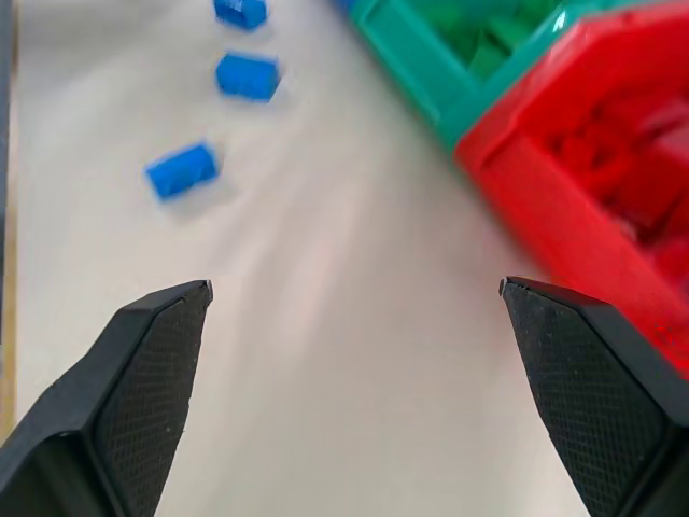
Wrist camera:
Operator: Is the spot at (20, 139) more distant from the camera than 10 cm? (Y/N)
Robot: Y
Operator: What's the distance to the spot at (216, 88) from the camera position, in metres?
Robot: 0.262 m
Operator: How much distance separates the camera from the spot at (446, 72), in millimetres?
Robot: 199 mm
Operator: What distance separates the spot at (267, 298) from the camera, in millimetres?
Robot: 182 mm
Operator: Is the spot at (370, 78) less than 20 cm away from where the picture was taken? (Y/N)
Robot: N
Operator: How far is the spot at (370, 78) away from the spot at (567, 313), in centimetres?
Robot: 22.7 cm
